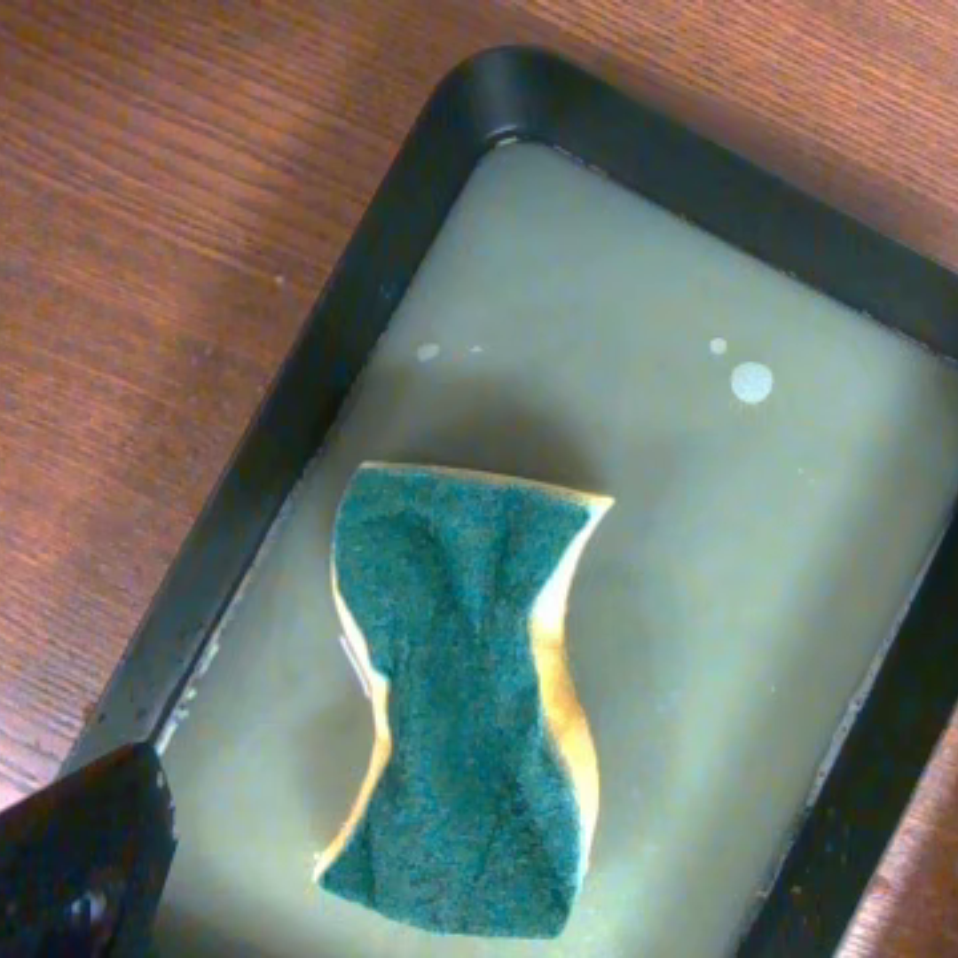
> what is distance of the small black tray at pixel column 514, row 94 to the camera
About 238mm.
> gripper to the sponge move?? left right up down fwd back
36mm left / 106mm down / 82mm forward.
> Is the small black tray found on the right side of the jaws from the camera's view? Answer yes or no.
No.
> Need the vertical delta between the gripper's pointing axis and the small black tray in gripper coordinates.
63mm up.
